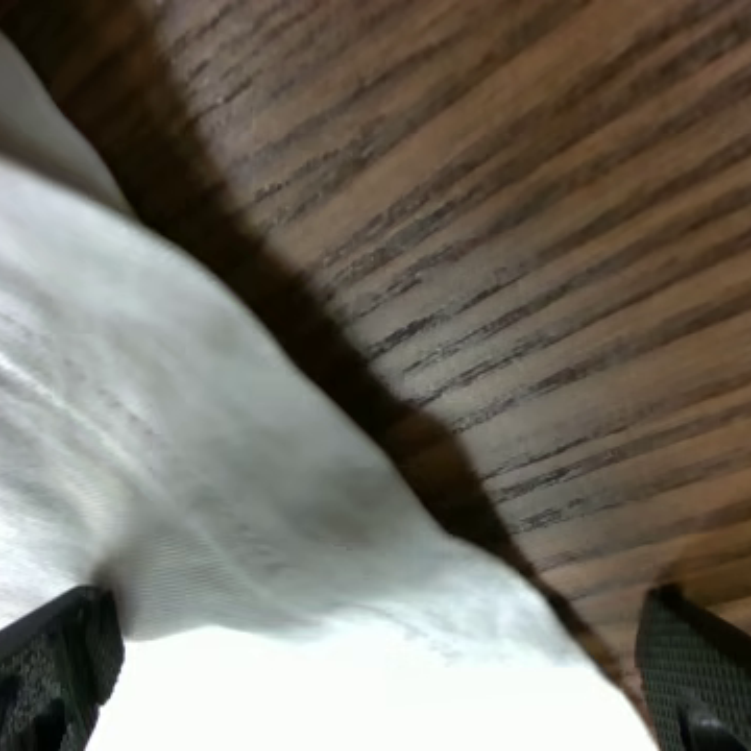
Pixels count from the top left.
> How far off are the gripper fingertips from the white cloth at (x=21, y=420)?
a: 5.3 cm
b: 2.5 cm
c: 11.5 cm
a: 5.3 cm
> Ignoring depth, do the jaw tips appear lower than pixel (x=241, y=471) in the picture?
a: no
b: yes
b: yes
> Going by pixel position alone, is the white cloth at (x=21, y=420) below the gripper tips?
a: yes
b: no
b: no
